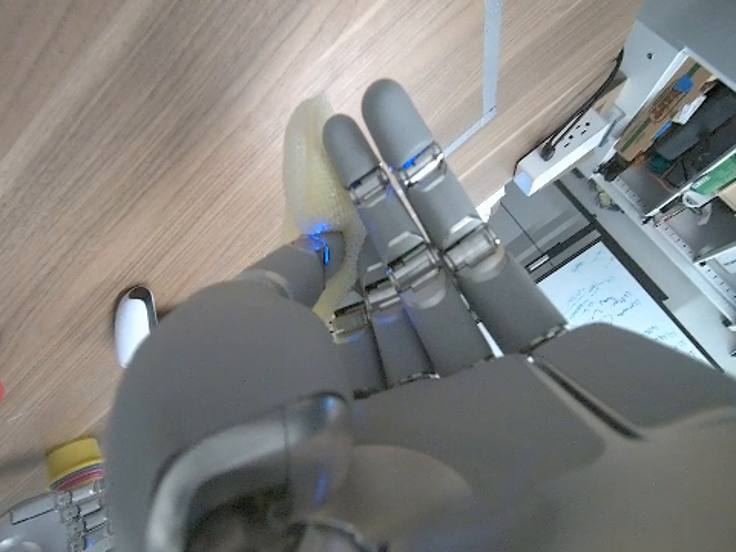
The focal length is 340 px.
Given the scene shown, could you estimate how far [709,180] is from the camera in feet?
5.37

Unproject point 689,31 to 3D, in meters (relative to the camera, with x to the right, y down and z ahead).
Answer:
(1.105, -0.778, 1.341)

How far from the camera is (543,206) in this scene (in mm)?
2231

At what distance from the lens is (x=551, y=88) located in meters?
0.51

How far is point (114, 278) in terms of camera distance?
0.978ft

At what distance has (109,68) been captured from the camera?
0.600ft

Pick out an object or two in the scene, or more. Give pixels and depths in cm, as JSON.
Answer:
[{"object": "sponge", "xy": [308, 151], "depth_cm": 13.2}]

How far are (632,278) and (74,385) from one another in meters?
2.35

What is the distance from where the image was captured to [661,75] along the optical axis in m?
1.45

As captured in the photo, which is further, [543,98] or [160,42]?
[543,98]

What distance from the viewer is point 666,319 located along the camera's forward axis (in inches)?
73.55

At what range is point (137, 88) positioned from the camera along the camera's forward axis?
0.649 feet

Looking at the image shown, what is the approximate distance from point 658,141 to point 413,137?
86.28 inches

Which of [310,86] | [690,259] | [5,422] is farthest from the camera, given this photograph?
[690,259]

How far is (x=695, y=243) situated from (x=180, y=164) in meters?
2.48

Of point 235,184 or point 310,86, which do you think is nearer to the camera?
point 310,86

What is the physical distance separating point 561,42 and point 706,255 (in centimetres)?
207.3

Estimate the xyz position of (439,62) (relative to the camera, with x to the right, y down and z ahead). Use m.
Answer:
(0.065, -0.185, 0.338)
